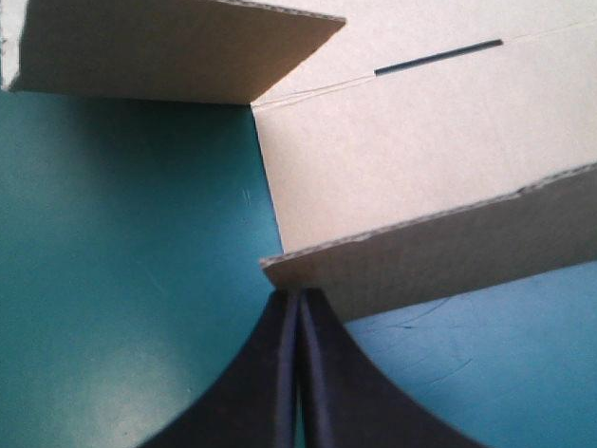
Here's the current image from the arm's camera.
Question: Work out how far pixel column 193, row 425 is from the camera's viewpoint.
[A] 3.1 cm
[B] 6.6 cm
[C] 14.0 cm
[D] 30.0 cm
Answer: [B]

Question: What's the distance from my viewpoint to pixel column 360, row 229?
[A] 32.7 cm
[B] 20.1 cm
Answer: [B]

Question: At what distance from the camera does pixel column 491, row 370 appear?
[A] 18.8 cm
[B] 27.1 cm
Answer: [A]

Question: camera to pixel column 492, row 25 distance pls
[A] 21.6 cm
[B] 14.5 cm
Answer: [A]

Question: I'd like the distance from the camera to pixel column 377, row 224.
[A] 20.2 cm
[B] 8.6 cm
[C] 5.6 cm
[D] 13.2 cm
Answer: [A]

